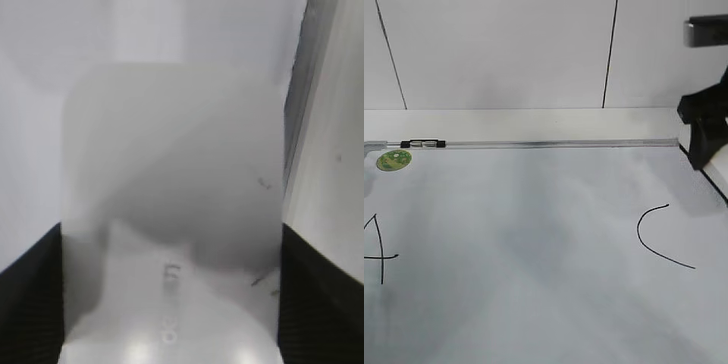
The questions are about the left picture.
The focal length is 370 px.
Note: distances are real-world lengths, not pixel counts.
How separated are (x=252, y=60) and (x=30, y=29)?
0.144m

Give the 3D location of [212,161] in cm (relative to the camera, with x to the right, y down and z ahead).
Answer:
(0.8, -0.5, 10.0)

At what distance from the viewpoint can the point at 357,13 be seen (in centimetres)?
24.6

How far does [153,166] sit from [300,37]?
0.188 m

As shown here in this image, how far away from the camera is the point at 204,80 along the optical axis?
9.9 centimetres

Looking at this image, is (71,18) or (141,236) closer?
(141,236)

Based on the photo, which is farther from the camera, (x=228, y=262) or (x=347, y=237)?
(x=347, y=237)

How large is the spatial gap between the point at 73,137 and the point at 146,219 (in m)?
0.030

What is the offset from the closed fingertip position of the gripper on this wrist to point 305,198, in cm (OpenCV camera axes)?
(9.4, -0.9, 15.4)

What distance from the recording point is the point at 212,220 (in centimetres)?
10.2

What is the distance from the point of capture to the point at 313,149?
0.267m

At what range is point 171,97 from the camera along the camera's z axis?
0.325 feet

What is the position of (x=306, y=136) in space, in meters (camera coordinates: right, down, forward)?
(0.087, -0.032, 0.264)

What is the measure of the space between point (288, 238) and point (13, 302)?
0.070 m

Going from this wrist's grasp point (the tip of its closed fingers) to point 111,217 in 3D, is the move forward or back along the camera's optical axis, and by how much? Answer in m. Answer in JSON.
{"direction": "back", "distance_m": 0.020}

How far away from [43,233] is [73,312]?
0.176m

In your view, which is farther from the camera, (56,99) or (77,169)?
(56,99)

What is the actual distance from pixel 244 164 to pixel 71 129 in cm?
4.8

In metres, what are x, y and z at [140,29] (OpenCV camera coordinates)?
(-0.027, -0.098, 0.237)

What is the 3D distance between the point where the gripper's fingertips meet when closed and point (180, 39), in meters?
0.163

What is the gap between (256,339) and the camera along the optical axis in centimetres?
10.6

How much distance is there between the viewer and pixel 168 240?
10.2 centimetres

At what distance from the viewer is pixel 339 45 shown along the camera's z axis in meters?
0.250

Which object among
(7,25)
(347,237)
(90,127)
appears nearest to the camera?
(90,127)

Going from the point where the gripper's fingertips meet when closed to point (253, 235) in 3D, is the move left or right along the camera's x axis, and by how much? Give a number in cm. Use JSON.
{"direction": "right", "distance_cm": 2.4}

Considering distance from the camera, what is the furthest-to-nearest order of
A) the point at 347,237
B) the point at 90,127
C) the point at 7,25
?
the point at 347,237
the point at 7,25
the point at 90,127

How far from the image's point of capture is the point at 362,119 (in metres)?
0.263
